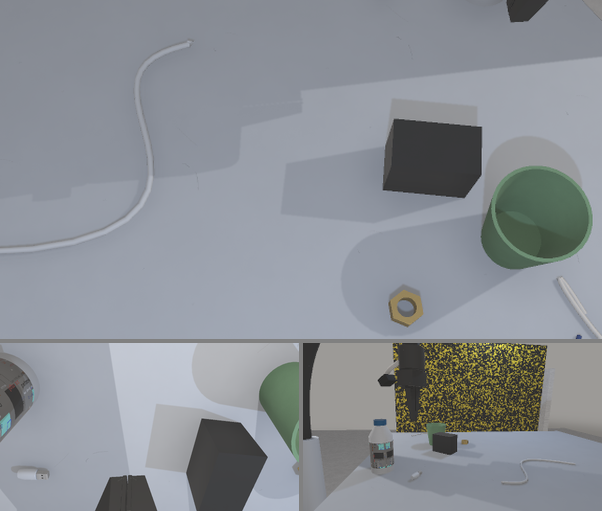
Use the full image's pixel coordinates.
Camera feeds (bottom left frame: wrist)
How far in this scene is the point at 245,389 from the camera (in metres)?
0.241

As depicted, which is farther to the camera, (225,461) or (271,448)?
(271,448)

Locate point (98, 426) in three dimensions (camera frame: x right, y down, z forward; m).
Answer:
(-0.053, -0.001, 0.253)

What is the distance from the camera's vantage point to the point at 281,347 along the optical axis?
0.223 m

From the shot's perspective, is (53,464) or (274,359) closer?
(274,359)

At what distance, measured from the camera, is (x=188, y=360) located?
8.81 inches

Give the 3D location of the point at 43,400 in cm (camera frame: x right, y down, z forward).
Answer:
(-10.3, -2.5, 23.6)

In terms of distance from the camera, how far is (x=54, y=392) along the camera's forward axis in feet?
0.763

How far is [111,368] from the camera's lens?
22.4cm

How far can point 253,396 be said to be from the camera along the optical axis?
0.246 metres

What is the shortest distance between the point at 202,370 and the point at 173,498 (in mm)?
168

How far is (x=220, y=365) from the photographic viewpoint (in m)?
0.228

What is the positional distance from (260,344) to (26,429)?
0.243m

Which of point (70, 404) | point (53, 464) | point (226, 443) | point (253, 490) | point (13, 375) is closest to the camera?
point (13, 375)

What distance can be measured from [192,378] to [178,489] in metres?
0.143

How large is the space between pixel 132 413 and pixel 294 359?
0.163 metres

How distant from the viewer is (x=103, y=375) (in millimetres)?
227
